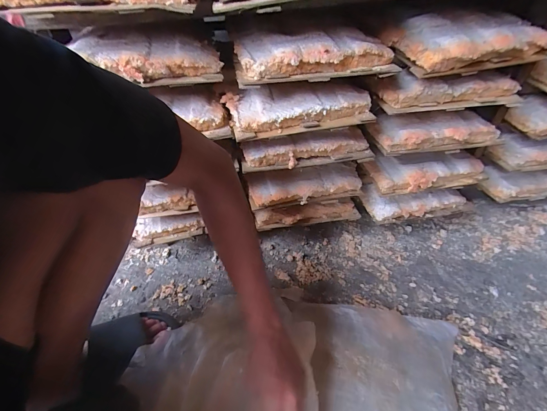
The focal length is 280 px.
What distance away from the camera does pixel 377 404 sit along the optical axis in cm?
41.6

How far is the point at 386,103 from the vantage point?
1.523 feet

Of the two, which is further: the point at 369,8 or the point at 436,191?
the point at 436,191

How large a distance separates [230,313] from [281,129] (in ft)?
1.159

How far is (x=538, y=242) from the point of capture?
2.110ft

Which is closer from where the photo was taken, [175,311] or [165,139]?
[165,139]

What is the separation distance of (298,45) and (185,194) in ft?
1.028

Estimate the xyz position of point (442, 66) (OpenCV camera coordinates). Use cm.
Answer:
(23.5, -19.3, 39.5)

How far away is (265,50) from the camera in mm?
391

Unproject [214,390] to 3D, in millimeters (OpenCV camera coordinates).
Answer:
(-89, 279, 428)

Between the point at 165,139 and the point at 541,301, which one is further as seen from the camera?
the point at 541,301

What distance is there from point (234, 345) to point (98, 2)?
49.6cm

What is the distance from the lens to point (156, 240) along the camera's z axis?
572mm

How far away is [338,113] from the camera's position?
44.0cm

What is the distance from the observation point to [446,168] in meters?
0.554

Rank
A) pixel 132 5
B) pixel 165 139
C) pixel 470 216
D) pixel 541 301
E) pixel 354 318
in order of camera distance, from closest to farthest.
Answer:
pixel 165 139
pixel 132 5
pixel 354 318
pixel 541 301
pixel 470 216

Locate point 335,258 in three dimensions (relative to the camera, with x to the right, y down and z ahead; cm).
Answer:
(14.2, 12.1, 64.6)

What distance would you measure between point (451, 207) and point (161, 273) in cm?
64.3

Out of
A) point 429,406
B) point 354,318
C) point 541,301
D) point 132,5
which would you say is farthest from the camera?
point 541,301

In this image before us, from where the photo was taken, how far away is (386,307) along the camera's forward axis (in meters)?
0.532

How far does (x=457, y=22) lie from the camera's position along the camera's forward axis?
16.98 inches

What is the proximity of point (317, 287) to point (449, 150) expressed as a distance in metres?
0.357

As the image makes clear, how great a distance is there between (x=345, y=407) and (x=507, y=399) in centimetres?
24.7
